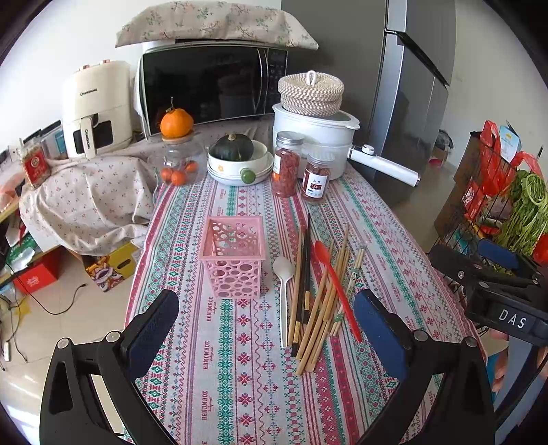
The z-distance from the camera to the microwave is 47 cm.
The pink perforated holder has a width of 8 cm.
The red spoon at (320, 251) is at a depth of 36 cm.
